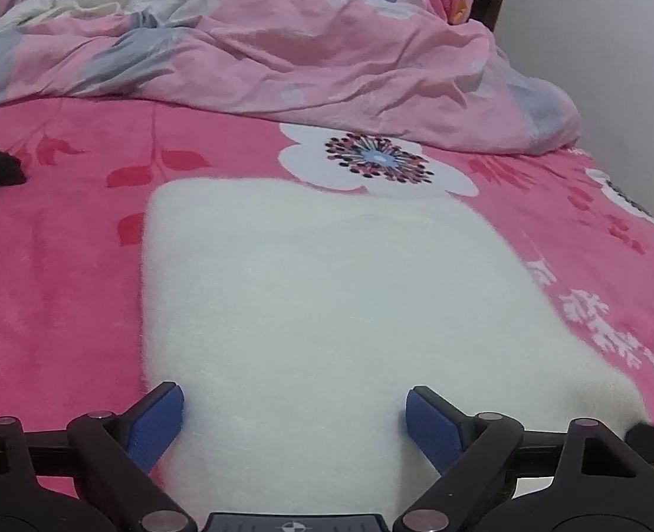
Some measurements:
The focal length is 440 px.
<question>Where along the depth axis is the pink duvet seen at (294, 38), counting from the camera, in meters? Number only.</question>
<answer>0.595</answer>
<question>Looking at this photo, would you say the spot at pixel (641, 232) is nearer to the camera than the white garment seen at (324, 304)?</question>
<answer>no</answer>
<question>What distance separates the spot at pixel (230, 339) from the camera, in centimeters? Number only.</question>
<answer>17.4</answer>
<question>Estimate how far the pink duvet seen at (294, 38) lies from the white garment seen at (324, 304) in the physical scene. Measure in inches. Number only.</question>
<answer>21.1</answer>
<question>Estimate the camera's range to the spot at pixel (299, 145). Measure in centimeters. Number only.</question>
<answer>50.7</answer>
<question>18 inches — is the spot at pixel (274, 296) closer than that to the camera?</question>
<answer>yes</answer>
